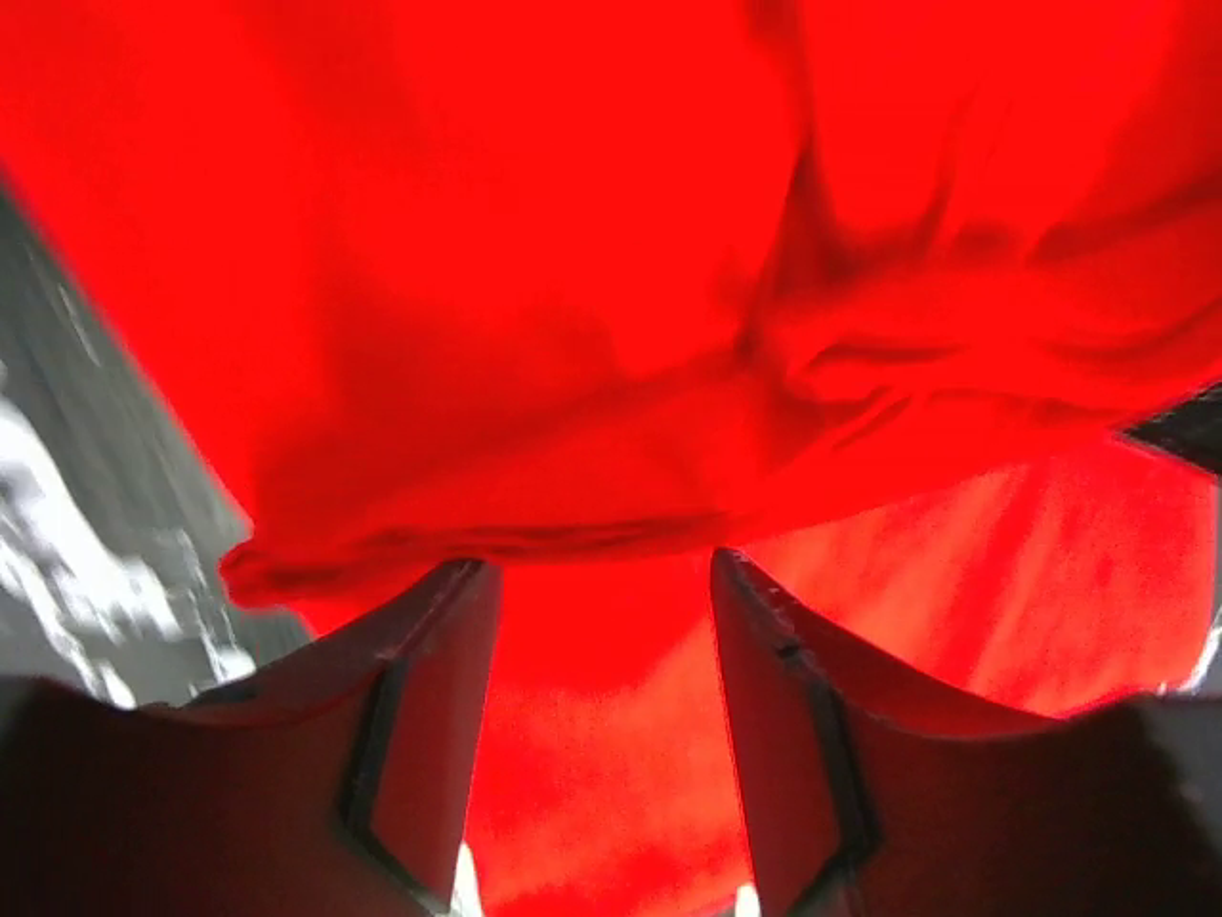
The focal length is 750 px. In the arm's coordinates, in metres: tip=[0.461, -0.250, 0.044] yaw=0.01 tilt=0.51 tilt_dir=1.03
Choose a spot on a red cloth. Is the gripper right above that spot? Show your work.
Red cloth: at (545, 281)
Spot straight below the gripper: (580, 517)
Gap right in the image ≈ -0.004 m
Gap up in the image ≈ 0.051 m
Image right, in the arm's axes = (cos(yaw), sin(yaw)) = (cos(0.01), sin(0.01)) = (1.000, 0.010)
Image up, in the arm's axes = (-sin(yaw), cos(yaw)) = (-0.010, 1.000)
Move = gap right × image right + gap up × image up = -0.004 × (1.000, 0.010) + 0.051 × (-0.010, 1.000) = (-0.005, 0.051) m
Goal = tip + move = (0.461, -0.250) + (-0.005, 0.051) = (0.456, -0.199) m
Distance to move = √((-0.005)² + 0.051²) = 0.051 m
Lined up (within 0.02 m)? 0.051 ≥ 0.02, so no
